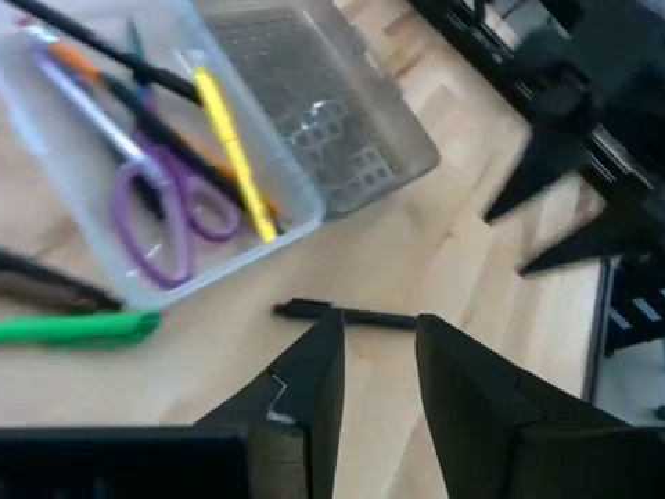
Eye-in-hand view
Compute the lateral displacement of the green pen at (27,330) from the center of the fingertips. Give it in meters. Left: 0.158 meters
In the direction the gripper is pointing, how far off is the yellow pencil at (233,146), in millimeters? About 202 millimeters
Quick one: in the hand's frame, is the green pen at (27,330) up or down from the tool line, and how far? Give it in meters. Down: 0.050 meters
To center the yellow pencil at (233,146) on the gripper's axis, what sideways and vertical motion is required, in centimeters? Left: 8.1 centimeters; up: 2.2 centimeters
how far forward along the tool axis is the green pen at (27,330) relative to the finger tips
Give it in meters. About 0.088 meters
